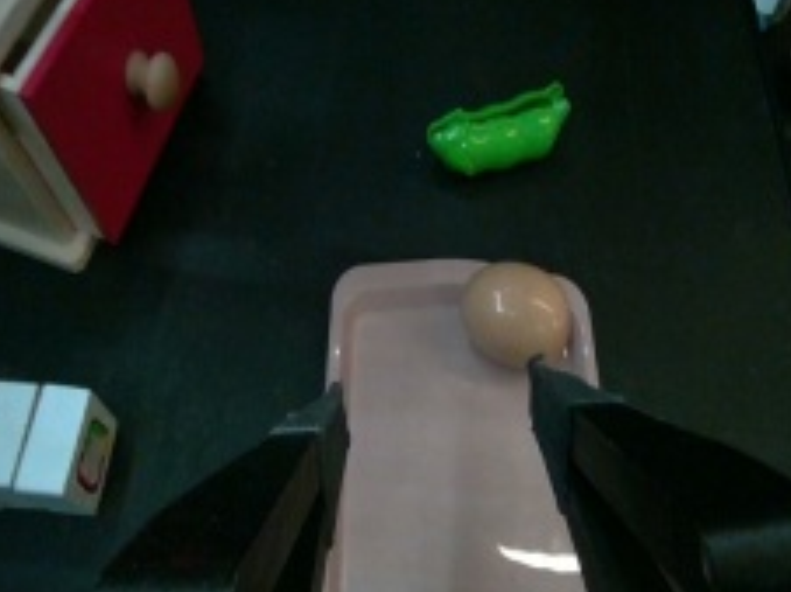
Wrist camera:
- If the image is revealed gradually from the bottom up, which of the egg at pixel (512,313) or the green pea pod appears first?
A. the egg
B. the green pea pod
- A
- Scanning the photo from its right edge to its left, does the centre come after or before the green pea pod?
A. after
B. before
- A
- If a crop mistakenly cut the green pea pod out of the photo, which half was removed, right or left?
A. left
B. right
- B
